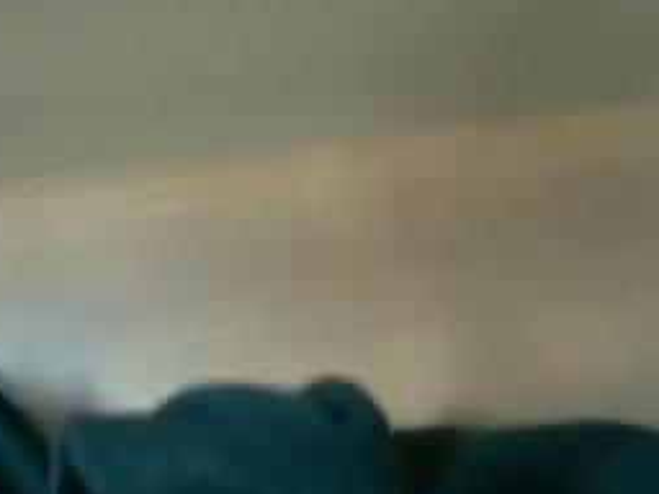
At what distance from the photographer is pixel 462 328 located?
53.2 cm

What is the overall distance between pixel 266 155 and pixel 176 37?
13.6 centimetres

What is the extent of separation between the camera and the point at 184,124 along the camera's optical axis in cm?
50.2

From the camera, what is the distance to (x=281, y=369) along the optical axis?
527mm

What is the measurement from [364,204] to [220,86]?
14.6cm

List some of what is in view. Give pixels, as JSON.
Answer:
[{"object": "black garment", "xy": [271, 484]}]

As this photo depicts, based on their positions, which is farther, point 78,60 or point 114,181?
point 114,181

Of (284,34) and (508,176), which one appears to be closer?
(284,34)

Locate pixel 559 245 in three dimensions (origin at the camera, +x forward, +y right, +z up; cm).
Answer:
(55.2, 15.4, 0.1)

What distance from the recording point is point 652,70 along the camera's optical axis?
524mm

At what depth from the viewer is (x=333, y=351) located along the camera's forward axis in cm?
53.0

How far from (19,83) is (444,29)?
0.748ft

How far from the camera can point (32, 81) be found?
1.447 ft

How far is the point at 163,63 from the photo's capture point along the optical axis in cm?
44.3

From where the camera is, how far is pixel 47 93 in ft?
1.484

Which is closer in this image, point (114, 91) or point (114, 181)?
point (114, 91)

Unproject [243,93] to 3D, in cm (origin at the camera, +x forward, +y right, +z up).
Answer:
(48.2, -4.9, 8.9)

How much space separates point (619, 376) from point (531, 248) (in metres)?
0.099
